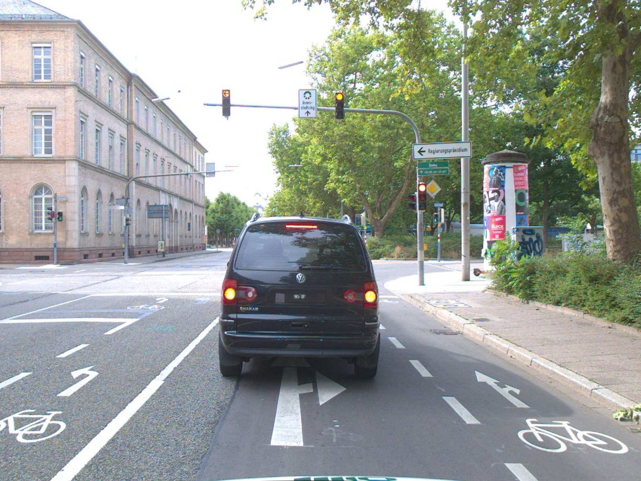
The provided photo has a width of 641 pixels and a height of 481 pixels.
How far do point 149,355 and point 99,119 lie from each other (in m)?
37.7

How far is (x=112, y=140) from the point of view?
46322 mm

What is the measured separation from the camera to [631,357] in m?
7.92

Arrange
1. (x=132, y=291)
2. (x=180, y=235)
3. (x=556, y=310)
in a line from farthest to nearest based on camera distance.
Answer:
(x=180, y=235) → (x=132, y=291) → (x=556, y=310)

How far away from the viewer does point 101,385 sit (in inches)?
259

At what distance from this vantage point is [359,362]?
714cm

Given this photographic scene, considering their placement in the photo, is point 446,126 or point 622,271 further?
point 446,126

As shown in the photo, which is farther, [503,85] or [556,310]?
[503,85]

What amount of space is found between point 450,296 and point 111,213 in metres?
35.4

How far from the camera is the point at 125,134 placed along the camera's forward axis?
49432 mm

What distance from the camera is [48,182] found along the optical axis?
3786cm

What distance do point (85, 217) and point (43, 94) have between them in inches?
293

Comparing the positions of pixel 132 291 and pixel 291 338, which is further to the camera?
pixel 132 291

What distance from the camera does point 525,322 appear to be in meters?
11.1

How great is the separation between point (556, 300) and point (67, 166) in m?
32.2

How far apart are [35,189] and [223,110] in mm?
22135

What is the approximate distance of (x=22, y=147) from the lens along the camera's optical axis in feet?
124

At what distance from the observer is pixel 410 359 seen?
8.33 m

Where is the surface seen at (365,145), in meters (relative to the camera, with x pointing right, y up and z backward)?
(3.49, 6.97, -49.75)

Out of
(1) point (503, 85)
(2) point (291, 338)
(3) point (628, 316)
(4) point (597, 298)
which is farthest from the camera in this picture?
(1) point (503, 85)

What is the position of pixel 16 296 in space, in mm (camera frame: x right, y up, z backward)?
(-8353, -1460, -17648)

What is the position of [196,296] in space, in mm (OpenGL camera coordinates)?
(-3261, -1385, -16894)

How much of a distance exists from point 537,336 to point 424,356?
2.13m
